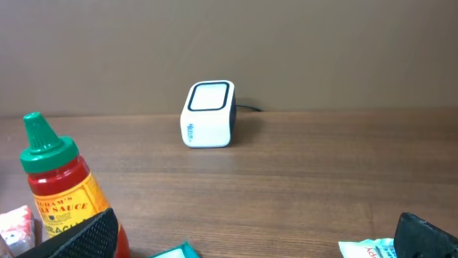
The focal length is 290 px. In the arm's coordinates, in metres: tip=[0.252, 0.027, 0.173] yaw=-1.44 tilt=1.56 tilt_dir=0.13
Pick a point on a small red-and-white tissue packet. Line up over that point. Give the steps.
Small red-and-white tissue packet: at (12, 222)
Where the gripper would land: below the image
Error right in the image ~ -0.313 m
Error up in the image ~ 0.188 m
Image right, in the arm's axes = (cos(yaw), sin(yaw)) = (cos(-1.44), sin(-1.44)) = (0.130, -0.991)
Image up, in the arm's axes = (-sin(yaw), cos(yaw)) = (0.991, 0.130)
Move = error right * image right + error up * image up = -0.313 * (0.130, -0.991) + 0.188 * (0.991, 0.130) = (0.146, 0.335) m
Target = tip + move = (0.252, 0.027) + (0.146, 0.335) = (0.398, 0.362) m
Distance to move = sqrt(0.146**2 + 0.335**2) = 0.365 m
Lined up before the move (within 0.02 m)? 0.365 >= 0.02, so no
